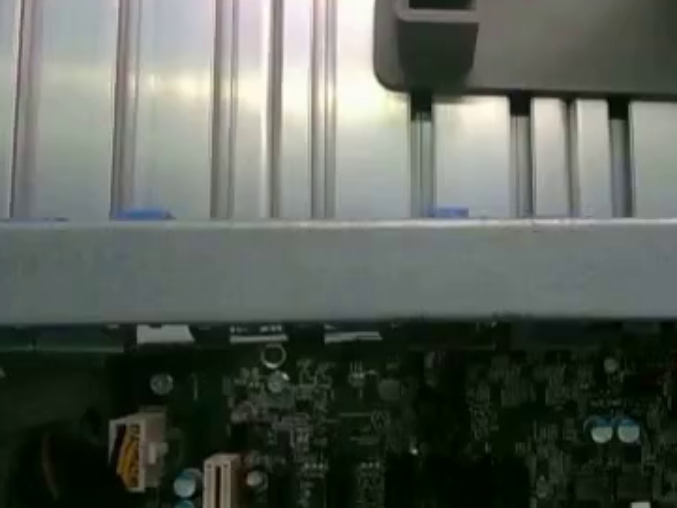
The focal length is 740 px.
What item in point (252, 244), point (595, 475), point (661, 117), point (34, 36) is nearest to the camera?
point (252, 244)

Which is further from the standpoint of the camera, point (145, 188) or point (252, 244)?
point (145, 188)

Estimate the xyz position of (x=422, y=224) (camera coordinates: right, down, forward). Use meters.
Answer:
(0.014, -0.005, 0.119)

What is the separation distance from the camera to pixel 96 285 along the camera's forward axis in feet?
0.404

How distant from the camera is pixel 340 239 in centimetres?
12.0

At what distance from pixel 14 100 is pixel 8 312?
20.9 centimetres

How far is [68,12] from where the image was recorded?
0.308 m

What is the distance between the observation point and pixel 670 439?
25.1cm

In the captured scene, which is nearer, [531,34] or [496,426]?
[496,426]

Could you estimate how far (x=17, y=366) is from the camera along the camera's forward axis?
0.213m

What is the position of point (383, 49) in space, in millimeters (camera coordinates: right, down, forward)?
(18, -81, 294)

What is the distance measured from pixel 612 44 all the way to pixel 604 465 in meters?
0.164

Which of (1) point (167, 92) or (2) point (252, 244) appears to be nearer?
(2) point (252, 244)

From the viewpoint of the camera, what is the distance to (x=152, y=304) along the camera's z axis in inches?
4.80

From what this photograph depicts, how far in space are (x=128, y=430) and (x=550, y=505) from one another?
0.477 ft

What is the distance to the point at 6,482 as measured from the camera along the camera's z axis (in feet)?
0.687

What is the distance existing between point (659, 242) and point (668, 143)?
192 millimetres

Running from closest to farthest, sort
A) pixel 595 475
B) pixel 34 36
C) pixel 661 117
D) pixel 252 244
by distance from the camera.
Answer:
pixel 252 244
pixel 595 475
pixel 661 117
pixel 34 36

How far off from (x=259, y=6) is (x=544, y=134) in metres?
0.126

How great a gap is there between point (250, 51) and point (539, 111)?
4.65 inches

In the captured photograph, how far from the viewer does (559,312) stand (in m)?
0.115

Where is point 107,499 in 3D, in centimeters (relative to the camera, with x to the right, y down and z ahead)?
(-6.7, 7.3, 22.6)

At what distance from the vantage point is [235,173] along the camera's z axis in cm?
29.6
